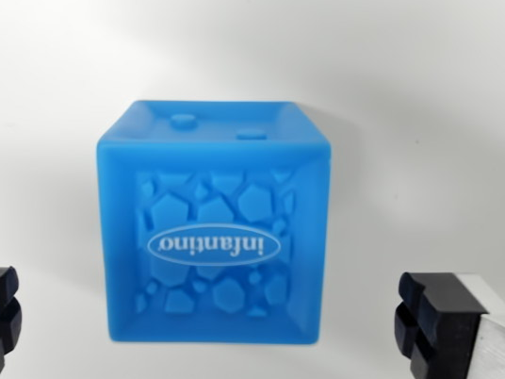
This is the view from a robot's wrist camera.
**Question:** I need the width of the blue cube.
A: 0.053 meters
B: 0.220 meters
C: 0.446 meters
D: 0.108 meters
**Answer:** A

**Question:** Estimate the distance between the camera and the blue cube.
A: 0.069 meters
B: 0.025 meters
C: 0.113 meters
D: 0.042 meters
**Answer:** C

